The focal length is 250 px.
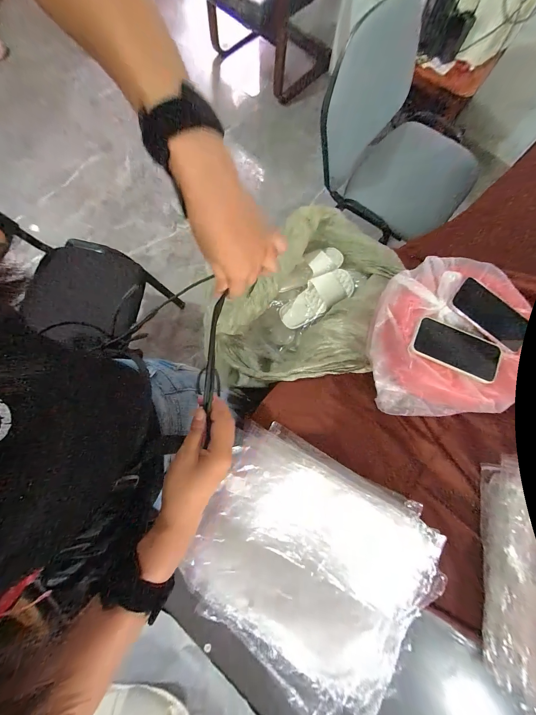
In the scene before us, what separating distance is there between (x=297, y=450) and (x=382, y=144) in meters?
1.204

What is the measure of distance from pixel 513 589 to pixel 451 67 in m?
1.655

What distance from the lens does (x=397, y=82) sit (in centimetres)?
121.3

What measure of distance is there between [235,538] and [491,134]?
75.35 inches

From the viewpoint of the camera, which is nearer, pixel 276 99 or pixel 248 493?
pixel 248 493

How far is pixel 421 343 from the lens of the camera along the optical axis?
48.4cm

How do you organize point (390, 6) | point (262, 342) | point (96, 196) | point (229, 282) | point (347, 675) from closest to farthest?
point (229, 282) → point (347, 675) → point (262, 342) → point (390, 6) → point (96, 196)

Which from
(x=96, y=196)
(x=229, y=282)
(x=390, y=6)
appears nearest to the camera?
(x=229, y=282)

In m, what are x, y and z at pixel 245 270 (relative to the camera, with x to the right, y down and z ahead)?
(-0.023, -0.091, 0.266)

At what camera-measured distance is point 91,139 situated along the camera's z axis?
57.63 inches

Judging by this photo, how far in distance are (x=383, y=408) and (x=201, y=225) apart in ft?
1.676

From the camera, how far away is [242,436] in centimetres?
53.9

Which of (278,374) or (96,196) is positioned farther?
(96,196)

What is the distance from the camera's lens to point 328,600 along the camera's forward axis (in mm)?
450

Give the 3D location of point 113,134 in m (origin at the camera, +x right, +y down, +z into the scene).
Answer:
(-0.900, -1.299, 1.471)

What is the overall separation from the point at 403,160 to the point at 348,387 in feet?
3.425

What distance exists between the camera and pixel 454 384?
46.6 centimetres

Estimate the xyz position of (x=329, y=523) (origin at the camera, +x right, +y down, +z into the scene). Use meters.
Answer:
(0.115, 0.311, 0.477)

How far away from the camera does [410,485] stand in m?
0.533

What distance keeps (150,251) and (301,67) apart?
150.1 centimetres

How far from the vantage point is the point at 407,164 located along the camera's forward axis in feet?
3.406

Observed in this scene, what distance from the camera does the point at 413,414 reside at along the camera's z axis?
556 mm

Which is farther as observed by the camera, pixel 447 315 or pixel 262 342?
pixel 262 342
